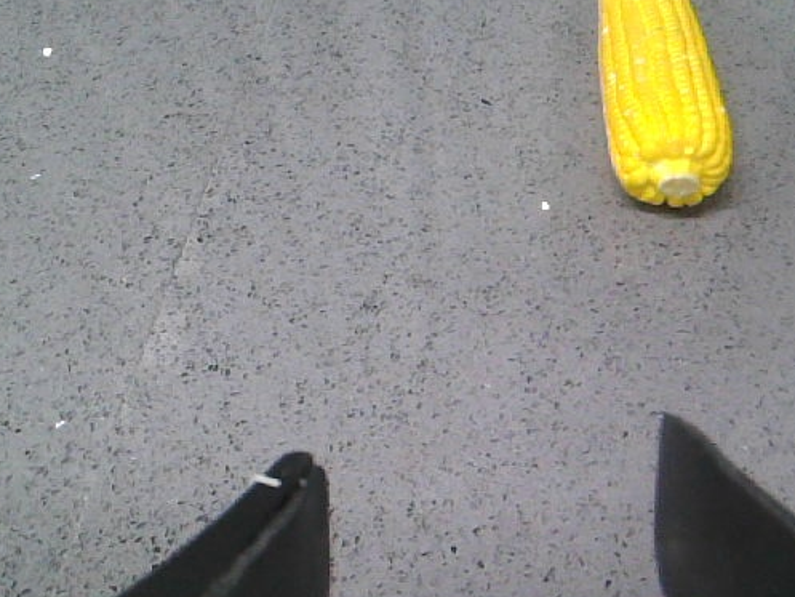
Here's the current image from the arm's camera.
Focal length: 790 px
**Question:** Range to the corn at (x=661, y=77) in cm?
**Answer:** about 33.9 cm

**Question:** Which side of the fingers is the corn at (x=661, y=77) on, and how far over in cm?
**Answer:** right: 7.2 cm

**Question:** From the hand camera, give the corn at (x=661, y=77)'s vertical offset from the gripper centerline. Give it in cm.
**Answer:** up: 3.7 cm

